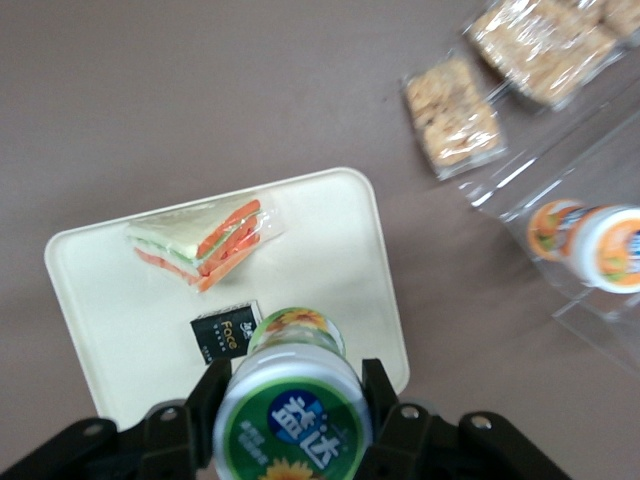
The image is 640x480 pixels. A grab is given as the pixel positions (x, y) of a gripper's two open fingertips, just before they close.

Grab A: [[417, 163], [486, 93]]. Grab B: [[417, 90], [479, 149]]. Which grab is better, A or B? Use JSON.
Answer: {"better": "A", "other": "finger_hits_object"}

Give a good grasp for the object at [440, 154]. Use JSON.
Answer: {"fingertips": [[405, 132], [491, 98]]}

